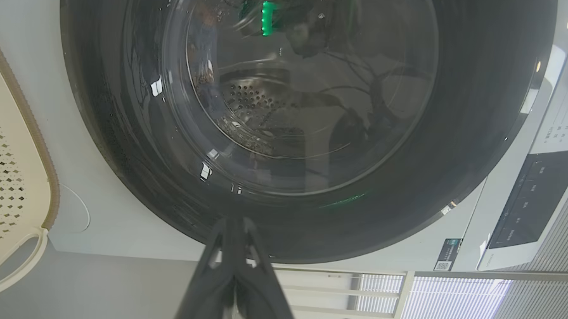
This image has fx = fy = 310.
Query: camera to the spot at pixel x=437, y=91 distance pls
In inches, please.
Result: about 12.9 in
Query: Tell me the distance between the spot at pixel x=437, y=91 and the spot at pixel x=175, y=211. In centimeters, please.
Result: about 31.9 cm
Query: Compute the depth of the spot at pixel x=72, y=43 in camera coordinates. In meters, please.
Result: about 0.287 m
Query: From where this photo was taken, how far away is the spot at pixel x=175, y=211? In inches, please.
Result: about 14.8 in
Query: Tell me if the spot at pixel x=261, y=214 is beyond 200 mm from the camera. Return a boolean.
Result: true
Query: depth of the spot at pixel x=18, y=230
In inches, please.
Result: about 13.3 in
